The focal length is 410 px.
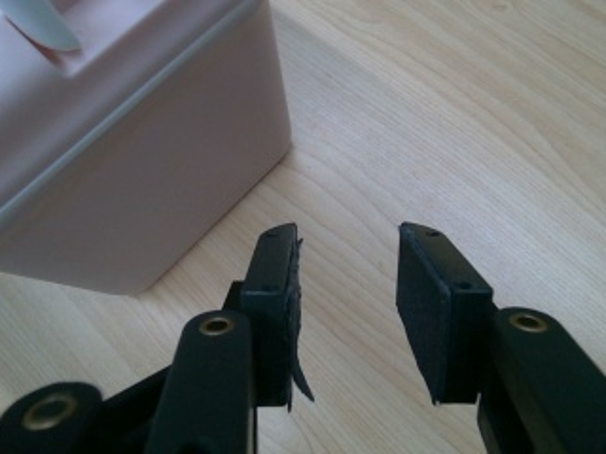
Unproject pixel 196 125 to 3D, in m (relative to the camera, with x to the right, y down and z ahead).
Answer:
(-0.043, -0.041, 0.167)

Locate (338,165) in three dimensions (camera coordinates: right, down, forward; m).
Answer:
(0.022, -0.039, 0.260)

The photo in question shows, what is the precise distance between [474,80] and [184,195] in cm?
20.3

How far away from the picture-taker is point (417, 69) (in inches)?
10.85

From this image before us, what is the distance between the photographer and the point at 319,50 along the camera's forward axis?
0.29m

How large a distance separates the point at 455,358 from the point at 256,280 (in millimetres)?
40

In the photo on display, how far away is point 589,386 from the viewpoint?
0.05 meters

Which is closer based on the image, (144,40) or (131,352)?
(144,40)

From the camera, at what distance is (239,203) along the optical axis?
25.7 centimetres

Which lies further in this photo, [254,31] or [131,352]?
[131,352]

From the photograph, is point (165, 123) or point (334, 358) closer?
point (165, 123)

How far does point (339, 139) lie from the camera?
0.27 metres

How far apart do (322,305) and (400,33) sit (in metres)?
0.20

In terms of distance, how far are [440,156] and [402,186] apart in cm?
3.2

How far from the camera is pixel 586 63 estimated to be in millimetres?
267

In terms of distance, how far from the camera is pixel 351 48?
28.5 cm

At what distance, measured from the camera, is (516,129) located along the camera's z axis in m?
0.26

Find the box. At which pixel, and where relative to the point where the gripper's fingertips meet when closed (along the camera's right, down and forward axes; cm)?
(88,142), offset (-7.9, -3.3, 1.7)
